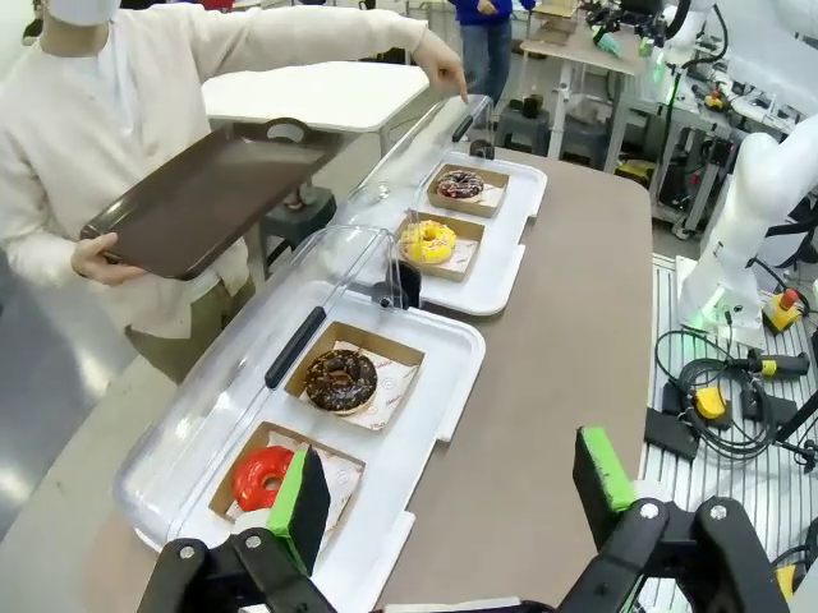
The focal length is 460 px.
The chocolate donut at 341,377 — how wide is it in reality? (in m) Number only.
=> 0.090
Which of these is closer to the viewer: the yellow donut at 427,242 or the red donut at 265,465?
=> red donut
